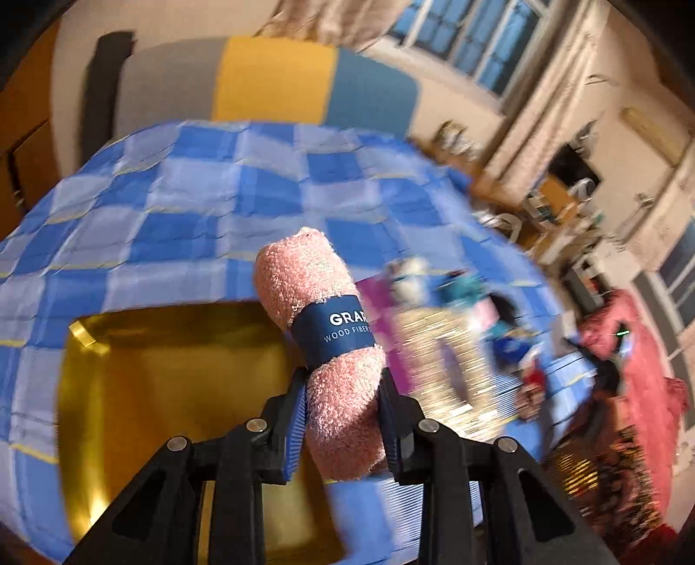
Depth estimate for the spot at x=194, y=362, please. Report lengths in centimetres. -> Around 27.3 cm.
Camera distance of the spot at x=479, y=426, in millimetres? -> About 211 mm.
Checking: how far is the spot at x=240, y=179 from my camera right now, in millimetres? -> Approximately 508 mm.
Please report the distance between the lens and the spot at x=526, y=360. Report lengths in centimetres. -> Around 36.2 cm.
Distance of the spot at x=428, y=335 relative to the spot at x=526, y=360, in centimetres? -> I'd say 25.1 cm.
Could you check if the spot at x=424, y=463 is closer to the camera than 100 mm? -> yes
